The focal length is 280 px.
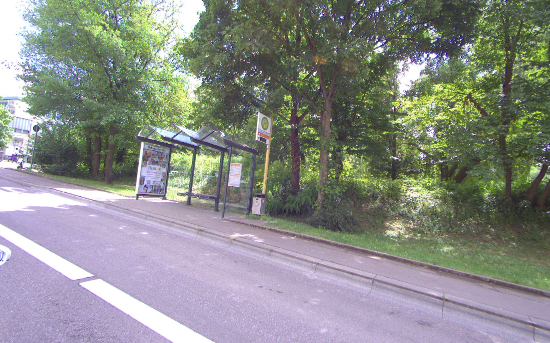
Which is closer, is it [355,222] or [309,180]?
[355,222]

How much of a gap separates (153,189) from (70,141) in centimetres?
1083

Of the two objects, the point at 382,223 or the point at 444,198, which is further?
the point at 444,198

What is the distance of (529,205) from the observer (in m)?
10.5

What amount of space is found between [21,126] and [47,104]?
49470 millimetres

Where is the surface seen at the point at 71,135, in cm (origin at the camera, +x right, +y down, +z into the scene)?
(-1332, -276, 1837)

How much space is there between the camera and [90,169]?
65.8 ft

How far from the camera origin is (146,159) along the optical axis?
11.4 metres

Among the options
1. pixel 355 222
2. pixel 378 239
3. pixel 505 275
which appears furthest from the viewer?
pixel 355 222

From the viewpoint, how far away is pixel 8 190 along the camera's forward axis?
10.1 m

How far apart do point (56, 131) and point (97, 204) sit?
1504cm

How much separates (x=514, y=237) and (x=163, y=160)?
1329 cm

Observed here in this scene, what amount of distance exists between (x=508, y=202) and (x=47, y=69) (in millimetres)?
22646

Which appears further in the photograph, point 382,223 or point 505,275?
point 382,223

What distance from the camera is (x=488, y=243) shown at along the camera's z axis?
9.11 m

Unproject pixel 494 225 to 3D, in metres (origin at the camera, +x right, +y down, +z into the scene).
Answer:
(7.86, 1.62, 10.16)

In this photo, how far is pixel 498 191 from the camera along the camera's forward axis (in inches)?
484

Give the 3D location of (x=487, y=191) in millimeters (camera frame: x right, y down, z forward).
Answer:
(10376, 558, 13853)

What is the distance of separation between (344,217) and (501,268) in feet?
14.2

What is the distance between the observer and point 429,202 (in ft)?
40.8

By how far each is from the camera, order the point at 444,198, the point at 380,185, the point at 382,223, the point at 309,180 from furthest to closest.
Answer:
1. the point at 309,180
2. the point at 380,185
3. the point at 444,198
4. the point at 382,223

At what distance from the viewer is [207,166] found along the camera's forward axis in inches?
756

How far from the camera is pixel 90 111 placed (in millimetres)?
13676
